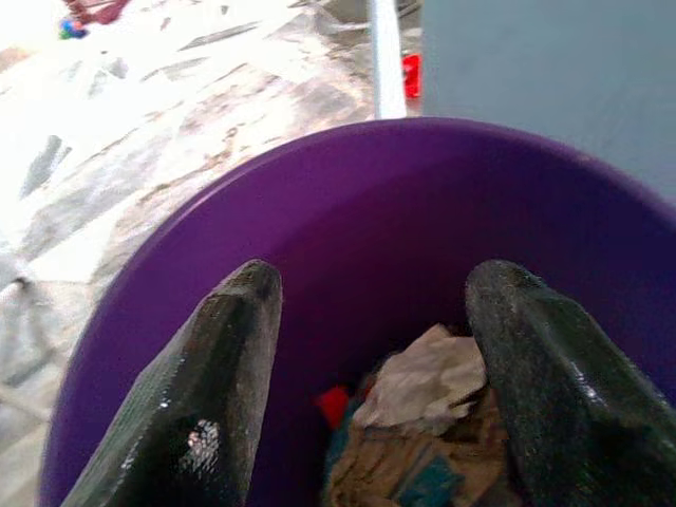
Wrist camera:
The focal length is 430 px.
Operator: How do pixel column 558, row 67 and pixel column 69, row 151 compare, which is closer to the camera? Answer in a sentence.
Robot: The nearer one is pixel column 558, row 67.
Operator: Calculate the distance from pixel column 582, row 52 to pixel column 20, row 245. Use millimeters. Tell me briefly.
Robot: Close to 1377 mm.
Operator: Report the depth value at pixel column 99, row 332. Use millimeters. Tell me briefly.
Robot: 199 mm, roughly.
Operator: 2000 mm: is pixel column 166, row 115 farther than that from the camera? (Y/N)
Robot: N
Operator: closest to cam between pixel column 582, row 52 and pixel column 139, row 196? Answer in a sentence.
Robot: Pixel column 582, row 52 is closer.
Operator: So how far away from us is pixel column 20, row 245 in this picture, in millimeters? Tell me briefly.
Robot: About 1179 mm.
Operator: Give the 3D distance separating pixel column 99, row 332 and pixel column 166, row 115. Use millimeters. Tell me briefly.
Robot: About 1358 mm apart.
